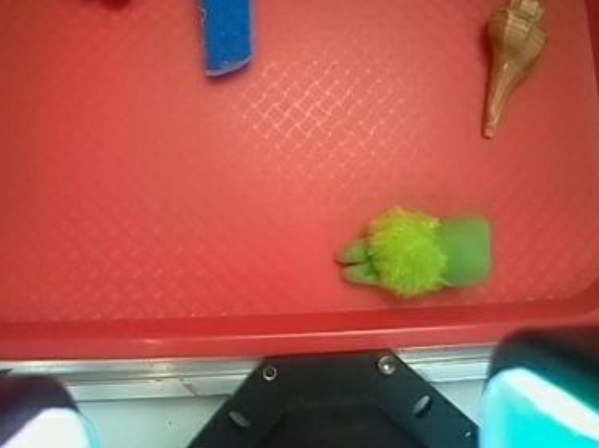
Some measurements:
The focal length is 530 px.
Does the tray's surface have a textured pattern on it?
Yes, it does
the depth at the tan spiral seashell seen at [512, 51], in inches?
approximately 10.7 inches
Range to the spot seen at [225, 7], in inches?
approximately 10.6 inches
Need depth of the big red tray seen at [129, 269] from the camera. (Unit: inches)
approximately 11.1 inches
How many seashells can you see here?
One
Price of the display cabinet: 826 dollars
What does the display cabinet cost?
826 dollars
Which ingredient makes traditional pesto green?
Basil
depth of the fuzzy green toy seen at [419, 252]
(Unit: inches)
approximately 10.0 inches
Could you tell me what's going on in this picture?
A red tray holds a tan seashell, a fuzzy green toy-like object and a blue block-like piece, with parts of a gripper visible along the bottom edge.
